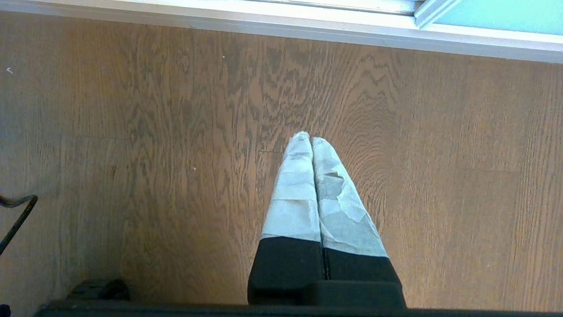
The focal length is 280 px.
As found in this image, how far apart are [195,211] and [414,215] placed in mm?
459

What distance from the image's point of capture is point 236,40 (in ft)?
1.807

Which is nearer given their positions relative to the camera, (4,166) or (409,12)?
(409,12)

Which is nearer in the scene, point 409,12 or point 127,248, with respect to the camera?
point 409,12

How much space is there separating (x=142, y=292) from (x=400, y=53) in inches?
28.50

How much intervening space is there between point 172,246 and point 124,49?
0.407m

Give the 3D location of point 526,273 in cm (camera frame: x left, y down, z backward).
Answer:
(-53.6, 24.8, -61.5)

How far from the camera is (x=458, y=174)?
58.9cm

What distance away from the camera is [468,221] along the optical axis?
60.1cm

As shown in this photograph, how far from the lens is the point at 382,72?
56.2cm

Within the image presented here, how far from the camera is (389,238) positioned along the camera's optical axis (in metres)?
0.597

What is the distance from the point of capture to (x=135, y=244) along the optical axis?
58.5cm

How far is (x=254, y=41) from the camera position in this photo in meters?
0.552

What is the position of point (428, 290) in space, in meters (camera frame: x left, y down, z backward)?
(-0.316, 0.284, -0.612)

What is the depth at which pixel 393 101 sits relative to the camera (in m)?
0.568

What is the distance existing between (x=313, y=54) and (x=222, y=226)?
0.394m
